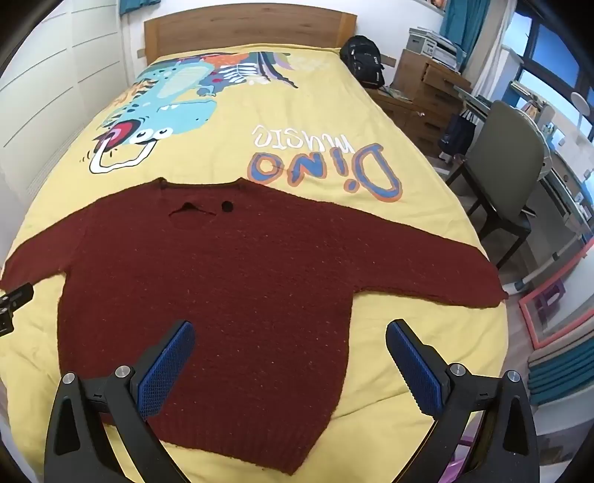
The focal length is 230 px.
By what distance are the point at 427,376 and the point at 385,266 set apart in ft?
1.01

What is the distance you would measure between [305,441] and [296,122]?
73.7 centimetres

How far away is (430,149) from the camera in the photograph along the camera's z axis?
1.62 meters

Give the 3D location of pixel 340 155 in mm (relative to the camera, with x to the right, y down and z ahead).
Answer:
(120, -251, 532)

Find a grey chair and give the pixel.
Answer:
(505,156)

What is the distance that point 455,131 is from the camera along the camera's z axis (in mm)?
1187

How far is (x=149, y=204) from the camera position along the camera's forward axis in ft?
1.19

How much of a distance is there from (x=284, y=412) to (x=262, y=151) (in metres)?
0.52

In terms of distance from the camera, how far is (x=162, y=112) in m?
0.62

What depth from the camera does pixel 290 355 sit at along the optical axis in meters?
0.28

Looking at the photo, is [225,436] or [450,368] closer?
[450,368]

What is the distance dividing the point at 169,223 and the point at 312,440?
388 mm

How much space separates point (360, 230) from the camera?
383 mm

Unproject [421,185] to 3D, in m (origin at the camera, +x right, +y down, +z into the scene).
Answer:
(0.337, -0.183, 0.516)

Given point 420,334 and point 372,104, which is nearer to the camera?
point 420,334

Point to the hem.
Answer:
(259,457)

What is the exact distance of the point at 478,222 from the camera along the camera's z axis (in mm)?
1260

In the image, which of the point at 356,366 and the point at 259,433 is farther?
the point at 356,366

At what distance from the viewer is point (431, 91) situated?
1.15 metres
